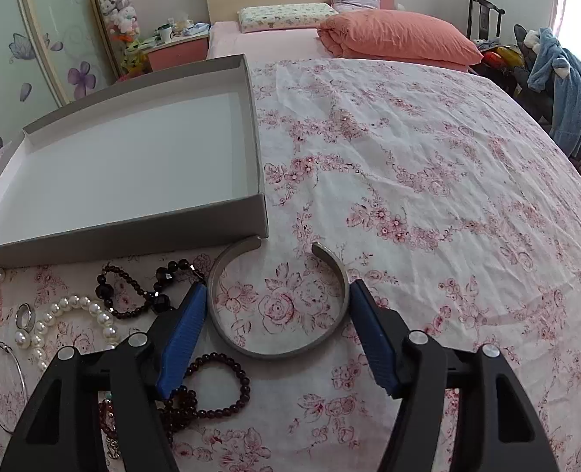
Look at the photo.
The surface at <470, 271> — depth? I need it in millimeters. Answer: Approximately 130 millimeters.
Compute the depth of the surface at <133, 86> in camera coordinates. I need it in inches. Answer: The surface at <133, 86> sits about 8.8 inches away.
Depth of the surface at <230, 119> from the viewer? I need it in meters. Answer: 0.209 meters.
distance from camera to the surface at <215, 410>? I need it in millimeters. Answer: Somewhere near 96 millimeters.
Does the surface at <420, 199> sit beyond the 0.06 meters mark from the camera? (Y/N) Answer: Y
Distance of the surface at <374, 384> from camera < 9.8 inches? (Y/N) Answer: Y
